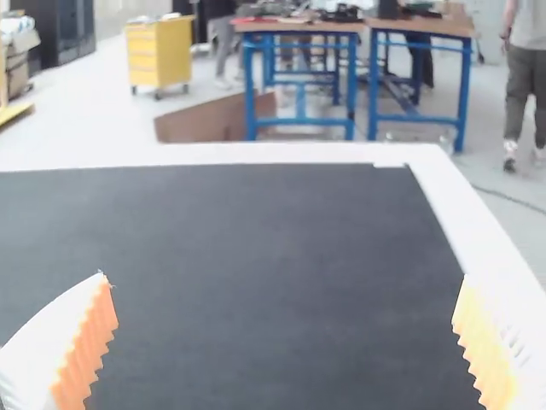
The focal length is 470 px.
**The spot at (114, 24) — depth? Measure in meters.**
Its depth is about 8.222 m.

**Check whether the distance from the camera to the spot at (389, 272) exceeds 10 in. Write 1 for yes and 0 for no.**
1

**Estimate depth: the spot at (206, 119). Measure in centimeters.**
339.3 cm or so.

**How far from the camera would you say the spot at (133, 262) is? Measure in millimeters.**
651 mm from the camera.

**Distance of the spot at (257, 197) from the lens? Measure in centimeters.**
Its depth is about 84.0 cm.

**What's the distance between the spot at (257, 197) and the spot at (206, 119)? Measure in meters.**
My estimate is 2.688 m.

